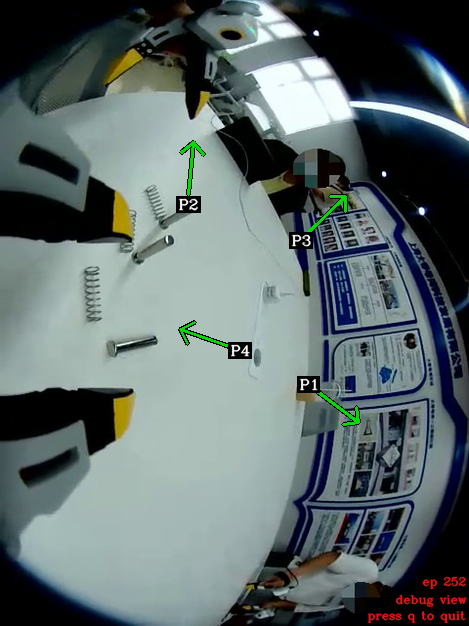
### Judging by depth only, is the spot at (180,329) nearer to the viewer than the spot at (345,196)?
Yes

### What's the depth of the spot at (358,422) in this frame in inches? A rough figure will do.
57

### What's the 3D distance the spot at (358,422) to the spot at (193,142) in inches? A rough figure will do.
88

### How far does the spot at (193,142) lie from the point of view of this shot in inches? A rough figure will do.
14

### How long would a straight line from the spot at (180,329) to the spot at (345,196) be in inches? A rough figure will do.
182

